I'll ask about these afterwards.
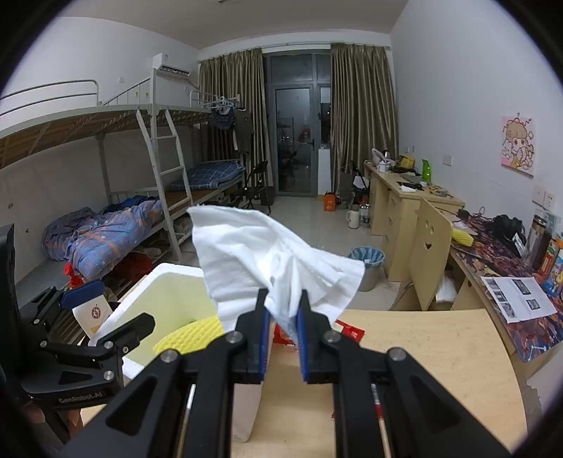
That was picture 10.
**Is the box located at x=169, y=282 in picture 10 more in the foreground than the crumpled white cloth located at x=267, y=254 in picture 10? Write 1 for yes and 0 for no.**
0

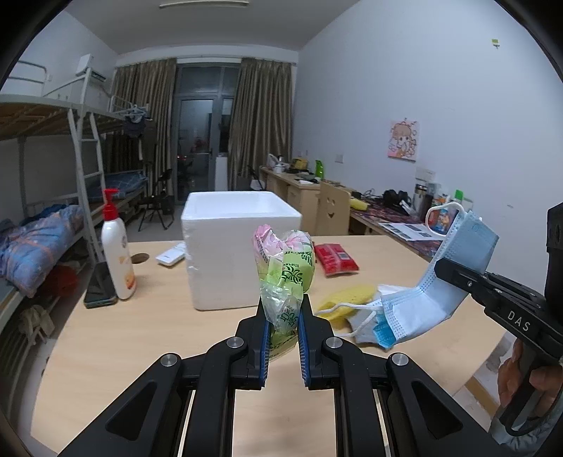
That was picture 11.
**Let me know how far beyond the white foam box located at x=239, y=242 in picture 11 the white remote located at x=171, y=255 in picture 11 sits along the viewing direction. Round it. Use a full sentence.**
Relative to the white foam box located at x=239, y=242 in picture 11, the white remote located at x=171, y=255 in picture 11 is further back by 15 cm.

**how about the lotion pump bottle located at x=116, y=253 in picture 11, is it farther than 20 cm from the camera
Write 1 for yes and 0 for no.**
1

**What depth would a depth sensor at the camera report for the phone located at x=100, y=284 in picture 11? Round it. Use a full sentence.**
The picture puts the phone located at x=100, y=284 in picture 11 at a depth of 31 cm.

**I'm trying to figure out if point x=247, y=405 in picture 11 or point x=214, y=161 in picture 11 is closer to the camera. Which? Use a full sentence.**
Of point x=247, y=405 in picture 11 and point x=214, y=161 in picture 11, the lower depth value goes to point x=247, y=405 in picture 11.

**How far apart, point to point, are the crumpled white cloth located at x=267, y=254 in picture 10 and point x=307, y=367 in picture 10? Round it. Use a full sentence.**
The straight-line distance between the crumpled white cloth located at x=267, y=254 in picture 10 and point x=307, y=367 in picture 10 is 7 cm.

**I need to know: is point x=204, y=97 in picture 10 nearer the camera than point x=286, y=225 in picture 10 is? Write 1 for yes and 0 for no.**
0

